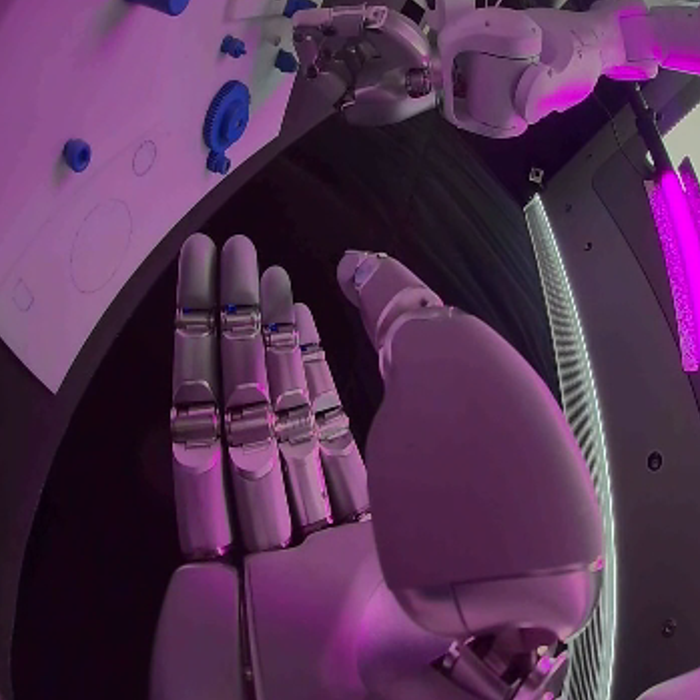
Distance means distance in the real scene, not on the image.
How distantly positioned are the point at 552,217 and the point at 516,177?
574 mm

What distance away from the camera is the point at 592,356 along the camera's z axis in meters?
1.25

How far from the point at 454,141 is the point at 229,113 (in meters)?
2.34

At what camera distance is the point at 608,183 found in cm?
143.9

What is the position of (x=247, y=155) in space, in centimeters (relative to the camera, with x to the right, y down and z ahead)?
(-14.3, -21.1, 32.7)

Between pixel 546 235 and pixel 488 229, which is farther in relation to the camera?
pixel 546 235

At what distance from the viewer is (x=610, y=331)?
1.17m

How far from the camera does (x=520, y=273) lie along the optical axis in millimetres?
1641

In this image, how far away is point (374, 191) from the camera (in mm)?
1014

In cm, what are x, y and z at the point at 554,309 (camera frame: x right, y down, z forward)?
(151.6, -25.7, 166.5)

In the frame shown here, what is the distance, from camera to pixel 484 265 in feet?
4.45

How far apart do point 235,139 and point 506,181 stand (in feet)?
9.90

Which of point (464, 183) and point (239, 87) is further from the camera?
point (464, 183)

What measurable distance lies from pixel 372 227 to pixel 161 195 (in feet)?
2.65

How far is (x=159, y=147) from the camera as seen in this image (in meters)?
0.17

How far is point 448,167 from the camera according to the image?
1585mm

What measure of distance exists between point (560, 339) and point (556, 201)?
4.314 feet

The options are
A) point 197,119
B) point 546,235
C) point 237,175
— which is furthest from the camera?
point 546,235

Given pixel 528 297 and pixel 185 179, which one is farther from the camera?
pixel 528 297

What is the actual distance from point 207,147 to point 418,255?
92.2 cm

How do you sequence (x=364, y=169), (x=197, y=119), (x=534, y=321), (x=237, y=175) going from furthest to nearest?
(x=534, y=321), (x=364, y=169), (x=237, y=175), (x=197, y=119)

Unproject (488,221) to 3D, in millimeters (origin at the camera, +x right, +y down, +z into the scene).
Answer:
(928, -716, 1633)

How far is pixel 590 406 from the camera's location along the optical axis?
1165mm
